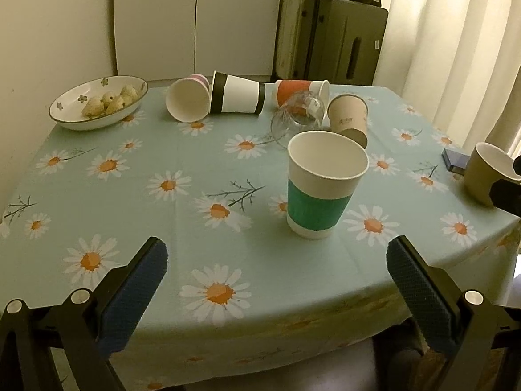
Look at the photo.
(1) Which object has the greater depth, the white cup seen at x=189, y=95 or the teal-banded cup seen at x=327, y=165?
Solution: The white cup
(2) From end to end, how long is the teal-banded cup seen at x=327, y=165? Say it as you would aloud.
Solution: Four inches
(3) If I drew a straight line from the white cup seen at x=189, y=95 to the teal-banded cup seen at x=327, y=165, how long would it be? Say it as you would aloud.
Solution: Eleven inches
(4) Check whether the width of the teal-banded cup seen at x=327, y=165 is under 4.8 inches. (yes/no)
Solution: Yes
